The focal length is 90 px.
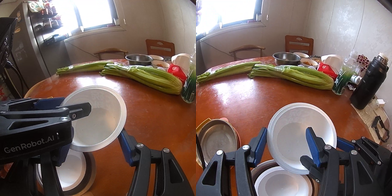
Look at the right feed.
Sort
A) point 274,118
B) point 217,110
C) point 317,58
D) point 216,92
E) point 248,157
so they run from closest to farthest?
point 248,157, point 274,118, point 217,110, point 216,92, point 317,58

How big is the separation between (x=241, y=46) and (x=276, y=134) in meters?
1.251

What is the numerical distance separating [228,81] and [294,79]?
31.6 cm

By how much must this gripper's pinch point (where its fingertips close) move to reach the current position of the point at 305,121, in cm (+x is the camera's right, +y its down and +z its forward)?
(3.0, -0.3, 3.7)

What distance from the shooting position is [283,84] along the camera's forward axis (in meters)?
0.404

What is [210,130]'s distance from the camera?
0.163m

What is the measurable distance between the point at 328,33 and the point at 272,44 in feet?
2.519

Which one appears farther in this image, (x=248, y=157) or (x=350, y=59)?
(x=350, y=59)

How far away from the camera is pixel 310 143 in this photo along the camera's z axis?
0.310ft

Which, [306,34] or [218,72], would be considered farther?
[306,34]

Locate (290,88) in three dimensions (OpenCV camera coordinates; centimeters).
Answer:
(-1.5, -3.8, 38.9)

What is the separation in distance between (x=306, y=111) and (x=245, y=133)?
0.183 metres

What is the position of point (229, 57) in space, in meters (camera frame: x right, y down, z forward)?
(-0.854, -0.570, 0.950)

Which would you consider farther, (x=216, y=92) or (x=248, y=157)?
(x=216, y=92)

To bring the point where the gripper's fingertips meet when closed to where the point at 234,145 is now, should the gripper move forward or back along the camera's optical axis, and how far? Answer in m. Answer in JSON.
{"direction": "forward", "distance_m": 0.032}

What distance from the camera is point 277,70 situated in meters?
0.396

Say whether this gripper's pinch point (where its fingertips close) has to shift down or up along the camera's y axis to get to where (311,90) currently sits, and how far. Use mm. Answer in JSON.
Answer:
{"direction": "up", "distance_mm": 78}

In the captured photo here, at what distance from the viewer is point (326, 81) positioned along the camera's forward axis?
15.62 inches

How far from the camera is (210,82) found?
0.341m

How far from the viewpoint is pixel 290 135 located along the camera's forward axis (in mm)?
153

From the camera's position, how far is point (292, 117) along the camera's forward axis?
0.154m

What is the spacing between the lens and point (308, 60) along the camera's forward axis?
554 mm

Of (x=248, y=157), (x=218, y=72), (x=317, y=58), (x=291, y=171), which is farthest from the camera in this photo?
(x=317, y=58)

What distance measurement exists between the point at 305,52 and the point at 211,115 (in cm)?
130.9

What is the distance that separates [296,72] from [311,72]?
67 millimetres

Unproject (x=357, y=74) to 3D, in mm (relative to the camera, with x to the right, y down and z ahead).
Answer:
(534, -208, 636)

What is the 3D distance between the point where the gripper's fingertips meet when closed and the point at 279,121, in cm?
1.7
